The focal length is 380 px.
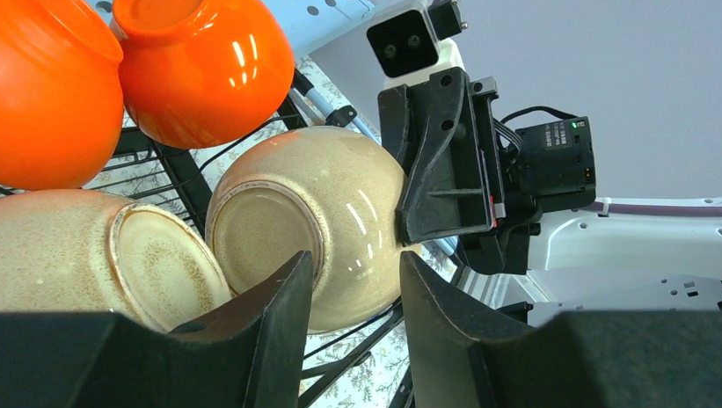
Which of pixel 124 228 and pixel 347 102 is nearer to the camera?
pixel 124 228

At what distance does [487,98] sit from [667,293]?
0.31 meters

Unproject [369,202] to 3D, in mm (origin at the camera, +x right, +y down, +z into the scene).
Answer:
(4, -1, 164)

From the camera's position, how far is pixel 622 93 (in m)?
0.58

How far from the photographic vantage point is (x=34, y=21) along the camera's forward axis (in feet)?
0.47

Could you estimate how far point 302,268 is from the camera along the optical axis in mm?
123

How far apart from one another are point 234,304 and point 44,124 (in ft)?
0.40

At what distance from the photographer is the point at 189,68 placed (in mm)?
194

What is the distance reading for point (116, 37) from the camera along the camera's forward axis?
0.623 feet

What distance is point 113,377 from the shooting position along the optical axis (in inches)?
1.34

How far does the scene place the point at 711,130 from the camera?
0.55 metres

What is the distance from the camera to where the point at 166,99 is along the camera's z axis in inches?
7.84

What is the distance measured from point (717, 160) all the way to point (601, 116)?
0.17 m

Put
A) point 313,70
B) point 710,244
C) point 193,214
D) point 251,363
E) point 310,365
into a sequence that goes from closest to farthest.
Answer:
point 251,363 → point 710,244 → point 193,214 → point 310,365 → point 313,70

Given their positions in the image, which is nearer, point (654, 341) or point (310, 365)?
point (654, 341)

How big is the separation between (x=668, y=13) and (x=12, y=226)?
700mm

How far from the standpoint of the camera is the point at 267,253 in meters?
0.16

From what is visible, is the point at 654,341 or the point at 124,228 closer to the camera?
the point at 654,341

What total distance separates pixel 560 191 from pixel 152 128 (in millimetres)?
281

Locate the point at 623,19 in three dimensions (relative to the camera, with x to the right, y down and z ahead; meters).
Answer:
(0.373, -0.261, 0.530)

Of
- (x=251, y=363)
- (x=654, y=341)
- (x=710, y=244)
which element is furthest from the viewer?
(x=710, y=244)

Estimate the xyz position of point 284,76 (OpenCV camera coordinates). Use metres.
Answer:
(-0.046, -0.077, 0.228)

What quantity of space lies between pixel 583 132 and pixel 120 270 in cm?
29.3
